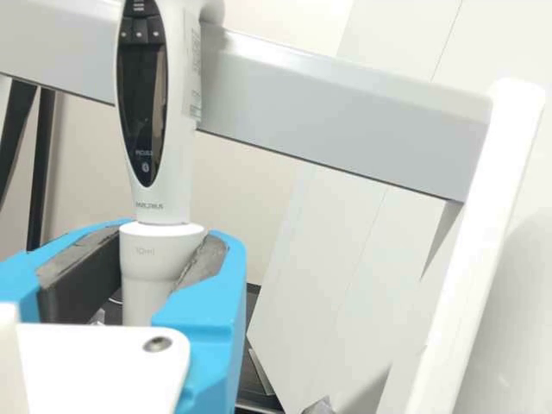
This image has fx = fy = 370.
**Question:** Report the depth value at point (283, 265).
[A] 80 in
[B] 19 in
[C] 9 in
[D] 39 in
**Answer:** B

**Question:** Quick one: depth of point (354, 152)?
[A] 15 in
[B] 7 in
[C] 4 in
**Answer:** B

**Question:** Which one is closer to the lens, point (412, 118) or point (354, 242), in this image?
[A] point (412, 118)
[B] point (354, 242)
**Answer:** A

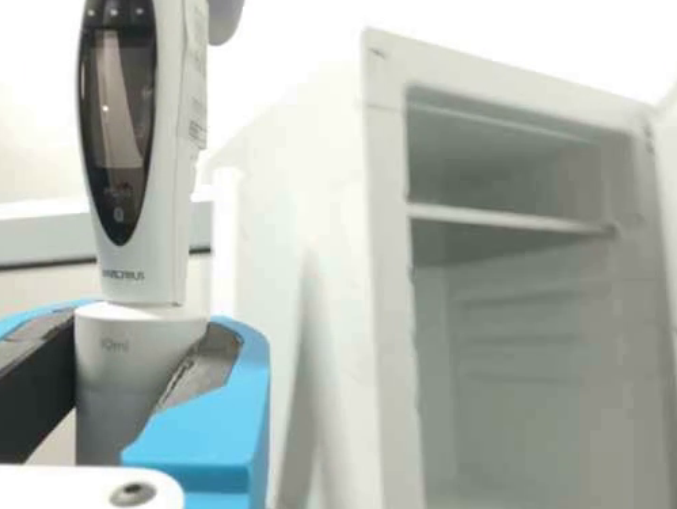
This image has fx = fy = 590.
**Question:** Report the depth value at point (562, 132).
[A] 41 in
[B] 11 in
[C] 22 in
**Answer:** C

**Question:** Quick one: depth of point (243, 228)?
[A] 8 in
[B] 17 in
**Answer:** B

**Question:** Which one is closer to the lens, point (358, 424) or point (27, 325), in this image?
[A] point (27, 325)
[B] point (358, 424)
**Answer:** A

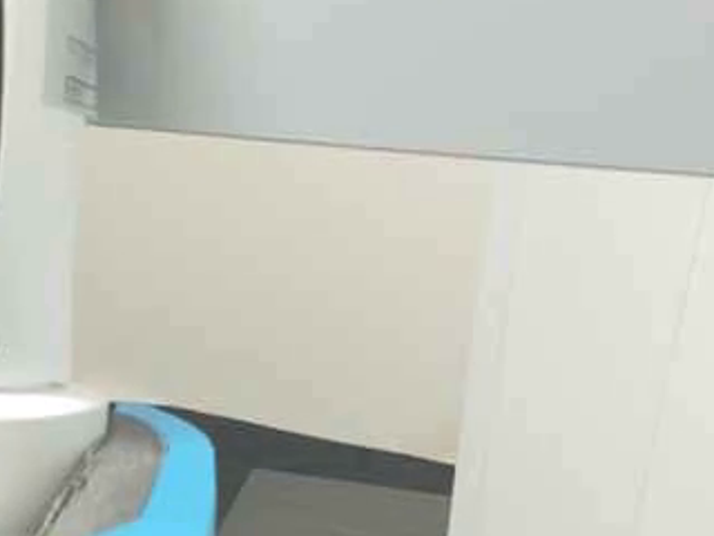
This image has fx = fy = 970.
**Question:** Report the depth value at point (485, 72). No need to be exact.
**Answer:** 6 in

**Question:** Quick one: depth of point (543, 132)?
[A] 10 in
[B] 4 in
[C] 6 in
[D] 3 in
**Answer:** C

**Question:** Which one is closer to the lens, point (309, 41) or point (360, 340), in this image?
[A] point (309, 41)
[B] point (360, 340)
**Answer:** A

